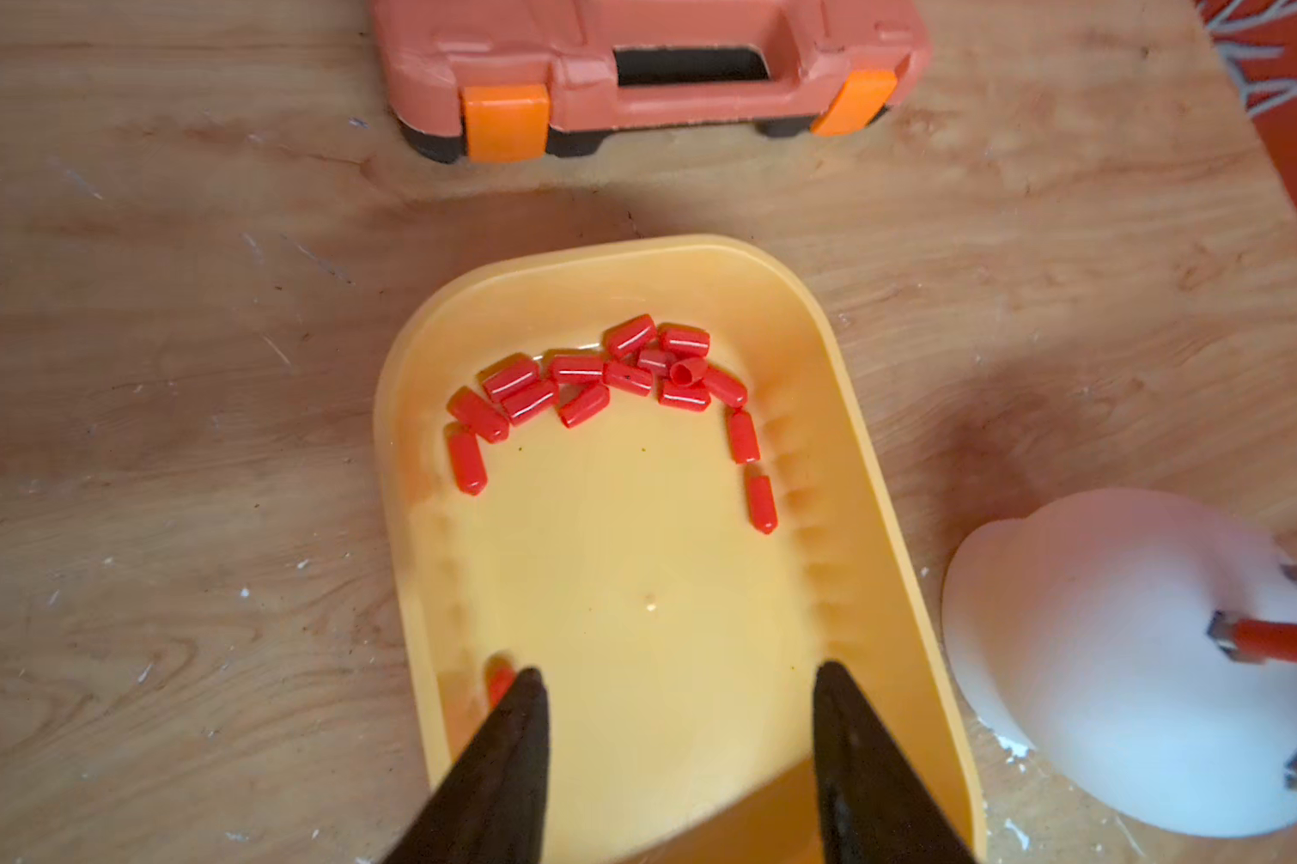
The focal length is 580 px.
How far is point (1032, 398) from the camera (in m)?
0.34
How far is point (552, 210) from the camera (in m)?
0.28
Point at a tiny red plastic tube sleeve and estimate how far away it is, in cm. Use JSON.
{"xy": [467, 406], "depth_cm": 23.3}
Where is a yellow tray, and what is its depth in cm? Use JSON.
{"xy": [605, 567], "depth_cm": 24.0}
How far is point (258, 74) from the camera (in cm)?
25.4
